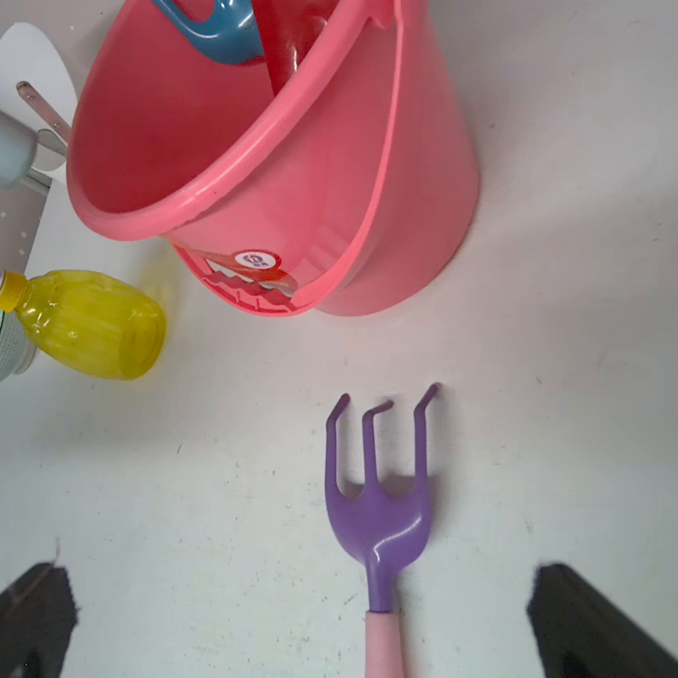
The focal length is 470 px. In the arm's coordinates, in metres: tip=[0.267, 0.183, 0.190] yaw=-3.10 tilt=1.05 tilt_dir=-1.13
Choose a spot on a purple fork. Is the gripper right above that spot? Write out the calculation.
Purple fork: pixel (380, 525)
Going straight down, the gripper lands at: (518, 578)
Gap right in the image ≈ -0.061 m
Gap up in the image ≈ 0.024 m
Image right, in the arm's axes = (cos(yaw), sin(yaw)) = (cos(-3.10), sin(-3.10)) = (-0.999, -0.042)
Image up, in the arm's axes = (-sin(yaw), cos(yaw)) = (0.042, -0.999)
Move = gap right × image right + gap up × image up = -0.061 × (-0.999, -0.042) + 0.024 × (0.042, -0.999) = (0.062, -0.021) m
Goal = tip + move = (0.267, 0.183) + (0.062, -0.021) = (0.329, 0.162) m
Distance to move = √(0.062² + (-0.021)²) = 0.065 m
Lined up (within 0.02 m)? 0.065 ≥ 0.02, so no
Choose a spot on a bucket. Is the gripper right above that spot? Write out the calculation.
Bucket: pixel (306, 192)
Going straight down, the gripper lands at: (518, 578)
Gap right in the image ≈ -0.028 m
Gap up in the image ≈ 0.138 m
Image right, in the arm's axes = (cos(yaw), sin(yaw)) = (cos(-3.10), sin(-3.10)) = (-0.999, -0.042)
Image up, in the arm's axes = (-sin(yaw), cos(yaw)) = (0.042, -0.999)
Move = gap right × image right + gap up × image up = -0.028 × (-0.999, -0.042) + 0.138 × (0.042, -0.999) = (0.034, -0.137) m
Goal = tip + move = (0.267, 0.183) + (0.034, -0.137) = (0.301, 0.046) m
Distance to move = √(0.034² + (-0.137)²) = 0.141 m
Lined up (within 0.02 m)? 0.141 ≥ 0.02, so no
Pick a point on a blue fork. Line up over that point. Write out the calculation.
Blue fork: pixel (227, 38)
Going straight down, the gripper lands at: (518, 578)
Gap right in the image ≈ -0.087 m
Gap up in the image ≈ 0.281 m
Image right, in the arm's axes = (cos(yaw), sin(yaw)) = (cos(-3.10), sin(-3.10)) = (-0.999, -0.042)
Image up, in the arm's axes = (-sin(yaw), cos(yaw)) = (0.042, -0.999)
Move = gap right × image right + gap up × image up = -0.087 × (-0.999, -0.042) + 0.281 × (0.042, -0.999) = (0.099, -0.277) m
Goal = tip + move = (0.267, 0.183) + (0.099, -0.277) = (0.366, -0.094) m
Distance to move = √(0.099² + (-0.277)²) = 0.294 m
Lined up before the move (within 0.02 m)? 0.294 ≥ 0.02, so no
